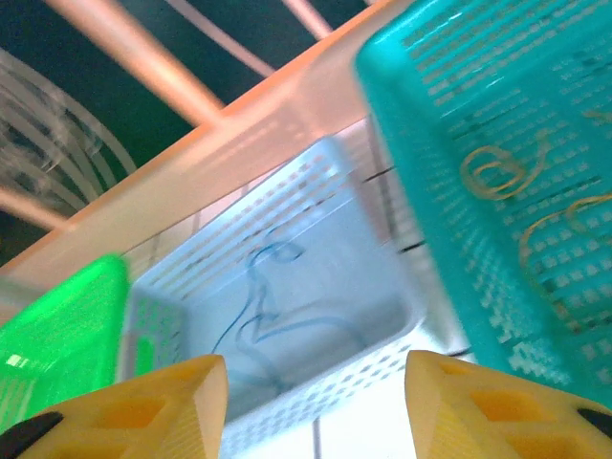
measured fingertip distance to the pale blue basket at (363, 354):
146 mm
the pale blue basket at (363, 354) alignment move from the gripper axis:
right 33 mm and down 96 mm
